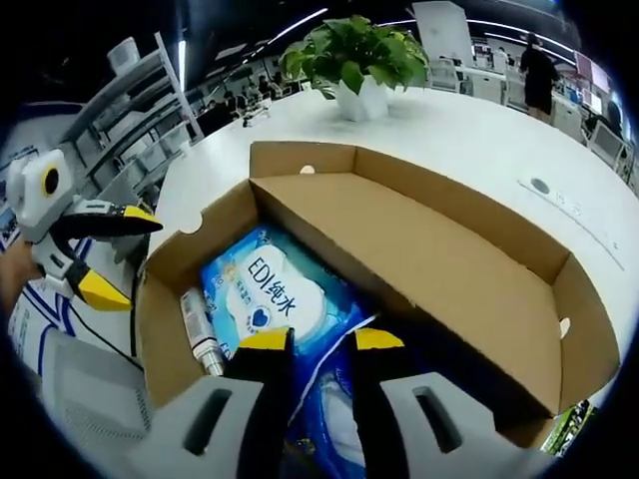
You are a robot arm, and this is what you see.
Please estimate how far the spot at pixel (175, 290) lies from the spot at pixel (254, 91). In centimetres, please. 654
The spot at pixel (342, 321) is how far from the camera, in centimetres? 12
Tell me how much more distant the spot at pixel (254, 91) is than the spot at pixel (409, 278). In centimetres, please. 475
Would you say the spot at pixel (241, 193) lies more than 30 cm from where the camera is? Nope.
